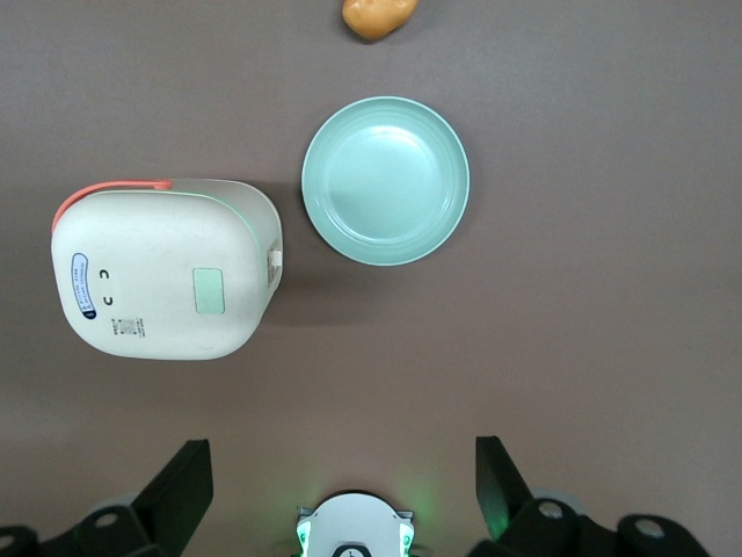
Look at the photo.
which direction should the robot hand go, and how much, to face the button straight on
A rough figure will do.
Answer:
14 cm to the left, 2 cm up
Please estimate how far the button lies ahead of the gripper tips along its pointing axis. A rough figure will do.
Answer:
25 cm
